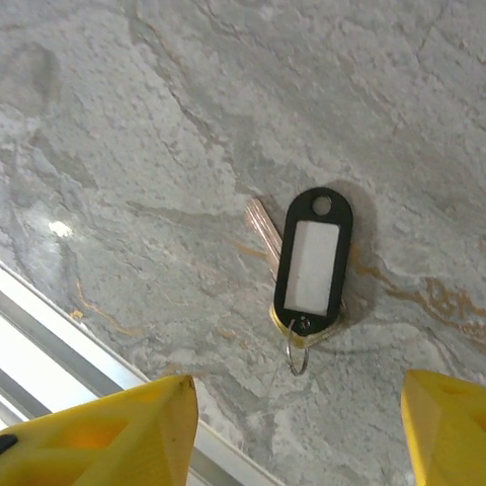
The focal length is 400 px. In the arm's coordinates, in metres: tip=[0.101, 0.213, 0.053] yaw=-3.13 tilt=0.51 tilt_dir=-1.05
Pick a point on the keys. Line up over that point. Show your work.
Keys: pixel (312, 265)
Where the gripper would land: (330, 349)
Offset right in the picture ≈ -0.006 m
Offset up in the picture ≈ 0.028 m
Picture right, in the arm's axes = (cos(yaw), sin(yaw)) = (cos(-3.13), sin(-3.13)) = (-1.000, -0.012)
Picture up, in the arm's axes = (-sin(yaw), cos(yaw)) = (0.012, -1.000)
Move = offset right * picture right + offset up * picture up = -0.006 * (-1.000, -0.012) + 0.028 * (0.012, -1.000) = (0.006, -0.028) m
Target = tip + move = (0.101, 0.213) + (0.006, -0.028) = (0.107, 0.185) m
Distance to move = sqrt(0.006^2 + (-0.028)^2) = 0.029 m
Lined up already (within 0.02 m)? 0.029 >= 0.02, so no
